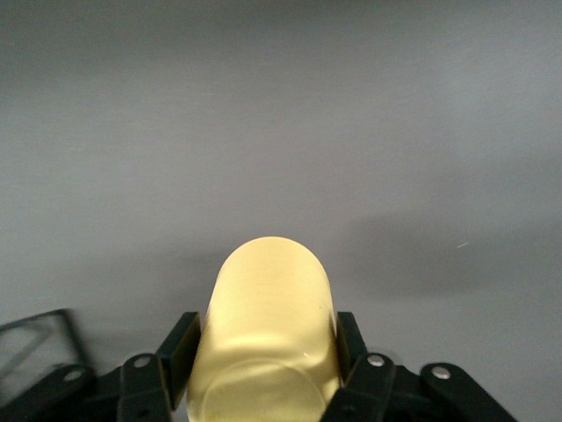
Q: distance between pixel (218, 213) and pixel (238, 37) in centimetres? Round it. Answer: That's roughly 16 cm.
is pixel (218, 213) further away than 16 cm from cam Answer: yes
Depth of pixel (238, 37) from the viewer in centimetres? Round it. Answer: 29 cm from the camera.
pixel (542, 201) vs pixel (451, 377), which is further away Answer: Looks like pixel (542, 201).
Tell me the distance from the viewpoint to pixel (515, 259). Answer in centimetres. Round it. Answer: I'd say 32 cm.
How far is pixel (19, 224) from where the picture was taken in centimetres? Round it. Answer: It's 34 cm away.
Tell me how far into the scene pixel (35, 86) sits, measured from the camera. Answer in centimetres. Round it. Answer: 31 cm.
